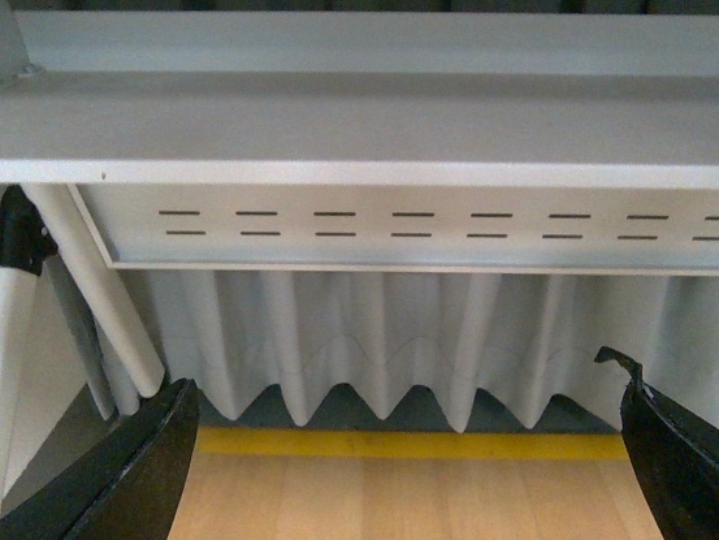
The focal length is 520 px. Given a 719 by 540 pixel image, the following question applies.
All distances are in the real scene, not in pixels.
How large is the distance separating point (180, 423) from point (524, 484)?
0.758 meters

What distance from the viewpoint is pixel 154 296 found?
71.8 centimetres

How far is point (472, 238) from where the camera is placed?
609mm

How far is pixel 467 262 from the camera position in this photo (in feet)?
2.044

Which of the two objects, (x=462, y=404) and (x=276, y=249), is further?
(x=462, y=404)

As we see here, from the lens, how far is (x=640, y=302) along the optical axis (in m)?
0.723

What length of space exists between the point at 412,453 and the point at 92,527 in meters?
0.775

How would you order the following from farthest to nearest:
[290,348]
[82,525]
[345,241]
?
[290,348], [345,241], [82,525]

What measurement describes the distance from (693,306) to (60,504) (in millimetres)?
845

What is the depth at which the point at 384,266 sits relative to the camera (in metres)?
0.630

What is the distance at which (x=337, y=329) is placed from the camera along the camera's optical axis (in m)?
0.791

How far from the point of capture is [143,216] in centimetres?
58.4

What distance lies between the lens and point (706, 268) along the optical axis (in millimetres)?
608

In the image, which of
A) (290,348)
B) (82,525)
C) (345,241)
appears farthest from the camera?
(290,348)

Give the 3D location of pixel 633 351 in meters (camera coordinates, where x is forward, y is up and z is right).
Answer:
(0.721, -0.114, 0.381)

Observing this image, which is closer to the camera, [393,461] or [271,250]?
[271,250]

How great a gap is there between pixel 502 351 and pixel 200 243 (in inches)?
18.83

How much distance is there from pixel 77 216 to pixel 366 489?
518 millimetres

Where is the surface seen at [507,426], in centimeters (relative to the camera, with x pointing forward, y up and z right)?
(85.7, -25.8, 24.5)

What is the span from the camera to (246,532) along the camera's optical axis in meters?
0.673

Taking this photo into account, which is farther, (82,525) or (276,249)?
(276,249)

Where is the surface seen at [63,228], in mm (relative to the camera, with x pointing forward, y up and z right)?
(549, 45, -318)
